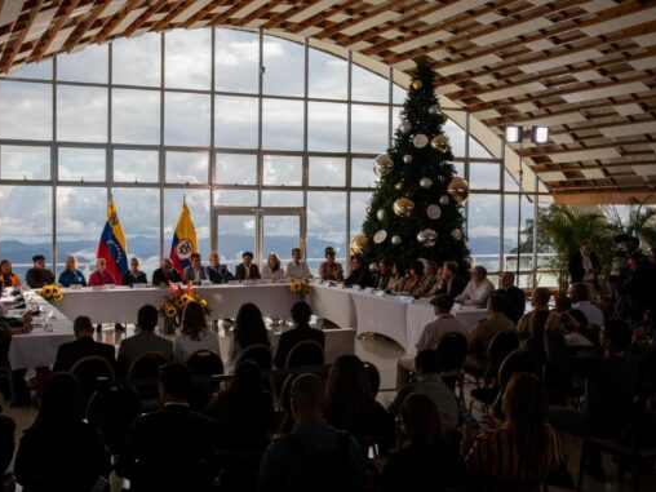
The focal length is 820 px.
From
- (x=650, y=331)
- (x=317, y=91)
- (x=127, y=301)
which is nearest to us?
(x=650, y=331)

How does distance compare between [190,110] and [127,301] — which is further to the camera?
[190,110]

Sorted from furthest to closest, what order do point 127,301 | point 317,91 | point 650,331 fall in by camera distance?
point 317,91 > point 127,301 > point 650,331

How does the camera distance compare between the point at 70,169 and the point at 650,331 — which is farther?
the point at 70,169

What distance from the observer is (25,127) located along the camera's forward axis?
50.8ft

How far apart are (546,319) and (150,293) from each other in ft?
24.5

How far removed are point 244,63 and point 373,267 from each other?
6139mm

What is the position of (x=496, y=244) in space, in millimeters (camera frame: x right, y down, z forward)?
(4073, -31, 19775)

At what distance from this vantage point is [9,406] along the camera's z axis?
25.3ft

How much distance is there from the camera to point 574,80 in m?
14.7

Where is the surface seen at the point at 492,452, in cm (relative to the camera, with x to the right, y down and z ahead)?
(72, 90, 357)

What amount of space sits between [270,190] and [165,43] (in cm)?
365

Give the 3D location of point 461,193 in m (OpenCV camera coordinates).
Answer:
(2.12, -0.84, 13.00)

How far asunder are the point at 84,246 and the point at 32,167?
89.0 inches

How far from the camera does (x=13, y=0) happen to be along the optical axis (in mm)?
7532

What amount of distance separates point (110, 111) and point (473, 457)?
548 inches

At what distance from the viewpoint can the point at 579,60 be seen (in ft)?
44.8

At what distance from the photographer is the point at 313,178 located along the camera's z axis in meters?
17.9

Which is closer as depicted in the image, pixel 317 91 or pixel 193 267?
pixel 193 267

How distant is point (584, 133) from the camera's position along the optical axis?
16.1m

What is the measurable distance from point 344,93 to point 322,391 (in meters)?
15.0

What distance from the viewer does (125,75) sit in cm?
1621

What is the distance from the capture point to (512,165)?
19381 millimetres
